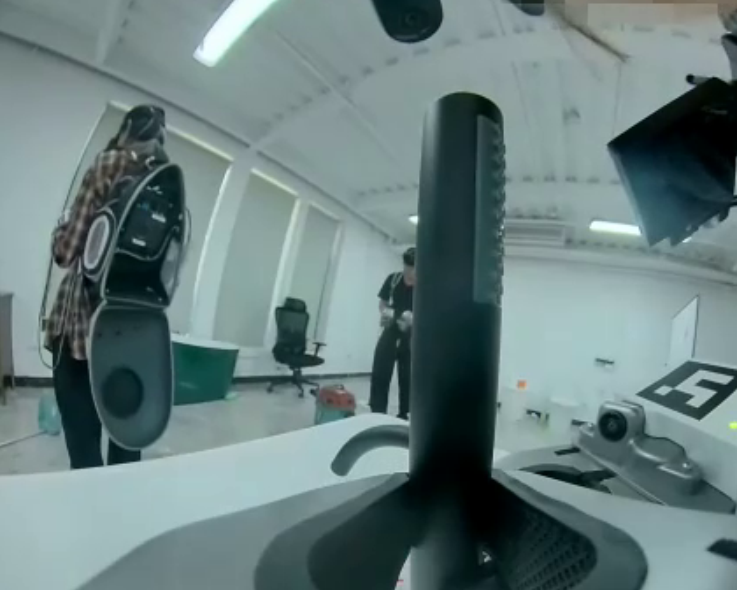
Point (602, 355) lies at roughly 2.9 m from the camera.
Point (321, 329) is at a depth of 4.4 m.
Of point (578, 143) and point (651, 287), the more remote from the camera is point (651, 287).
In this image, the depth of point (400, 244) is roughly 5.4 m.
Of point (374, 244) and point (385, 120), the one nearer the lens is point (385, 120).
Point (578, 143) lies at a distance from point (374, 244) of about 3.7 m.
